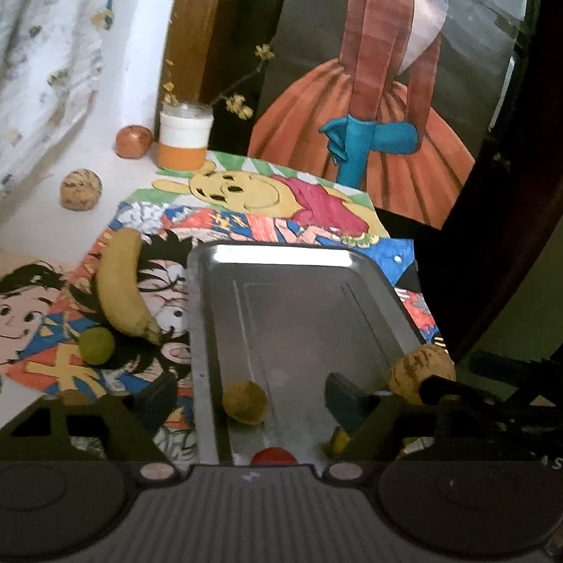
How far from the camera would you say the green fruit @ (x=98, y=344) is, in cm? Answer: 19.5
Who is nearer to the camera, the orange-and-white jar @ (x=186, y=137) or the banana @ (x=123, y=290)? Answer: banana
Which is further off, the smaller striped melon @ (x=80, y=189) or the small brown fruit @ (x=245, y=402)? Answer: smaller striped melon
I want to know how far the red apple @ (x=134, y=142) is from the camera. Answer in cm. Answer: 46.7
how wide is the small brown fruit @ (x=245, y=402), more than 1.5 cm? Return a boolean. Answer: True
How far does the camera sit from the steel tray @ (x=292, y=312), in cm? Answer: 28.2
